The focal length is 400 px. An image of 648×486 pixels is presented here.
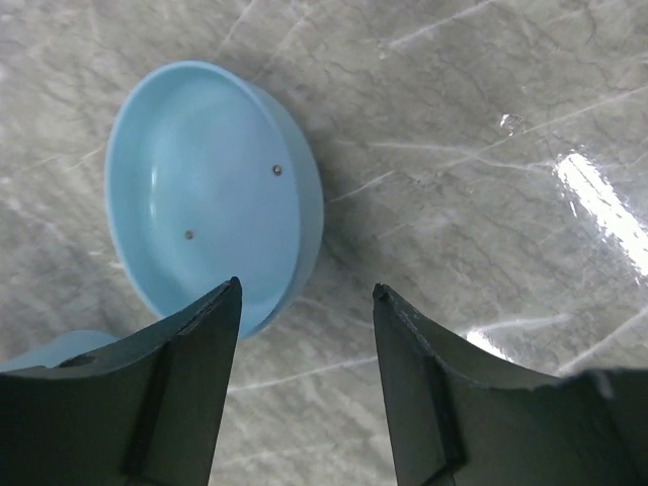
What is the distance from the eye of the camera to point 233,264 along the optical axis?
7.26 inches

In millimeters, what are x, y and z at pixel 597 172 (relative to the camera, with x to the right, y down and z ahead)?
(106, -28, 150)

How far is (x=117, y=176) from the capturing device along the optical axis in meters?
0.184

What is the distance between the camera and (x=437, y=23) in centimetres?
15.6

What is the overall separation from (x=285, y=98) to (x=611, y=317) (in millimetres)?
164

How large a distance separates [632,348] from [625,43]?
0.117 m

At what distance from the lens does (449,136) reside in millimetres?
162

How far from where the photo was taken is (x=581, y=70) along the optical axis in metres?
0.146

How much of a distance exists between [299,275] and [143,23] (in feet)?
0.484

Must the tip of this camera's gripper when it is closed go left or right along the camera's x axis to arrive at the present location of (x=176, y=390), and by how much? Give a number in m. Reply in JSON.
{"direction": "left", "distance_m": 0.026}

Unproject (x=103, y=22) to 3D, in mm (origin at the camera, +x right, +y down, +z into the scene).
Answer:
(-108, -110, 194)

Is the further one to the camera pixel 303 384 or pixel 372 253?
pixel 303 384

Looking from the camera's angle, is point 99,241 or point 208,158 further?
point 99,241

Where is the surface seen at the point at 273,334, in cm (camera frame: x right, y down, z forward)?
(-2.4, 4.5, 19.8)

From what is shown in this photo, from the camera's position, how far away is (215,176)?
0.588 ft

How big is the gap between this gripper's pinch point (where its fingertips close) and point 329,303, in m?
0.041

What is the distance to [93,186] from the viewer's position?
0.212 metres

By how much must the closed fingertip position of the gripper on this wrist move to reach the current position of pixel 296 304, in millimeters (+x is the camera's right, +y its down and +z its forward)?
(-7, 11, 43)

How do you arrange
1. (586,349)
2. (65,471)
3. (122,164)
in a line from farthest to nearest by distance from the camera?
(122,164) > (586,349) > (65,471)

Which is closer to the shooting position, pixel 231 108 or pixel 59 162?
pixel 231 108

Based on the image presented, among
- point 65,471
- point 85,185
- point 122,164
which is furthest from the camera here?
point 85,185

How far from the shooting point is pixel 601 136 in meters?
0.148

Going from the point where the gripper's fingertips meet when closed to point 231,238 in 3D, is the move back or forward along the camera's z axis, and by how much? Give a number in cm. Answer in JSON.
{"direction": "forward", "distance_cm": 3.3}

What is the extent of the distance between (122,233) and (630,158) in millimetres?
217

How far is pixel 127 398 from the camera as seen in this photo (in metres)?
0.065

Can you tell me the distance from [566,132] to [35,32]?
0.258 m

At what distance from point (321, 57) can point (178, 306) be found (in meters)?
0.130
